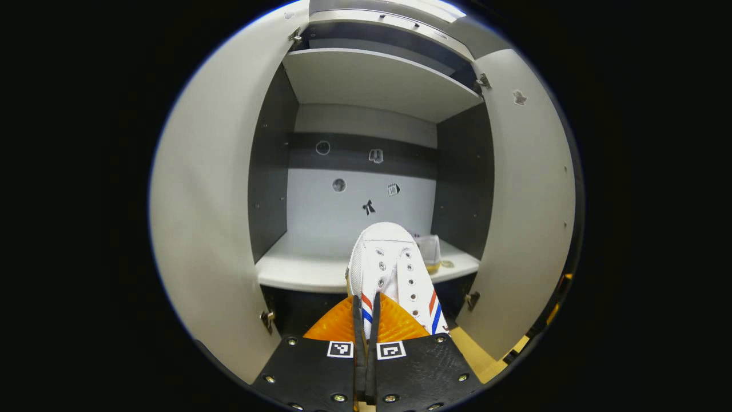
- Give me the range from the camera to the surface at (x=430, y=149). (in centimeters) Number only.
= 63.0
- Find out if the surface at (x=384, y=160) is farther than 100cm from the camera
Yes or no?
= no
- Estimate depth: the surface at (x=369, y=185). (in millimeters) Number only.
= 574
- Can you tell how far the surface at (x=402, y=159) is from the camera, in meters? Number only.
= 0.599
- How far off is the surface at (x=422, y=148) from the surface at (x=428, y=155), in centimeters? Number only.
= 4.0
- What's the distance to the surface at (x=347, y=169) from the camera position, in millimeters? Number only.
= 547
